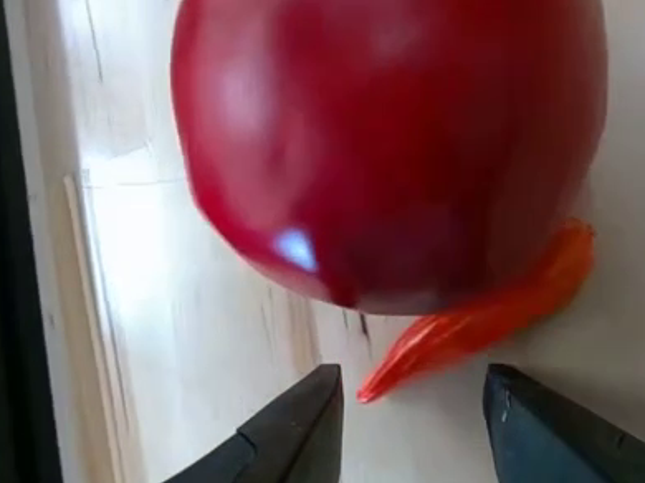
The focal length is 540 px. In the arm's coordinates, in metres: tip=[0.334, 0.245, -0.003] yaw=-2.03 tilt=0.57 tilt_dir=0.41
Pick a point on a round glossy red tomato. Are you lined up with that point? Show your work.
Round glossy red tomato: at (386, 138)
Where the gripper would land: (428, 389)
Error right in the image ≈ 0.014 m (measured parallel to the ground, though from here the point appears left of the landing spot)
Error up in the image ≈ 0.036 m
Image right, in the arm's axes = (cos(yaw), sin(yaw)) = (cos(-2.03), sin(-2.03)) = (-0.443, -0.896)
Image up, in the arm's axes = (-sin(yaw), cos(yaw)) = (0.896, -0.443)
Move = error right × image right + error up × image up = 0.014 × (-0.443, -0.896) + 0.036 × (0.896, -0.443) = (0.026, -0.028) m
New position = tip + move = (0.334, 0.245) + (0.026, -0.028) = (0.360, 0.217) m
Length of the move = √(0.026² + (-0.028)²) = 0.038 m
Lined up (within 0.02 m)? 0.038 ≥ 0.02, so no
